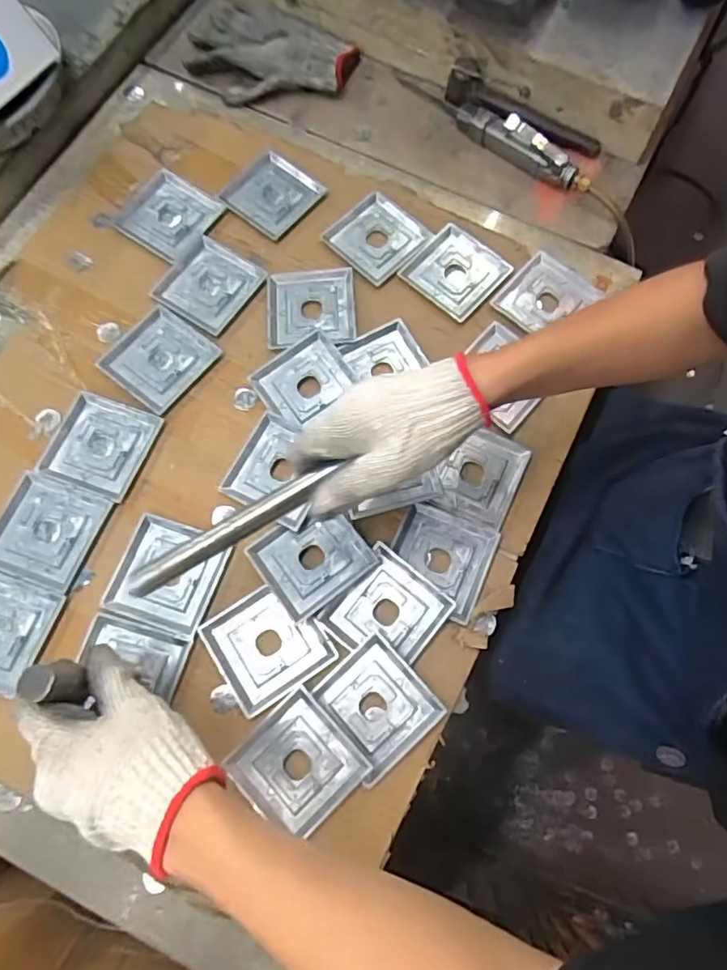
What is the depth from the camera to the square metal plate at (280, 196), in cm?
63.0
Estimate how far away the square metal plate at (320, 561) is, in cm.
50.6
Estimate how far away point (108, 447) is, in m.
0.538
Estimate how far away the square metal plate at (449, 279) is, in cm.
60.5
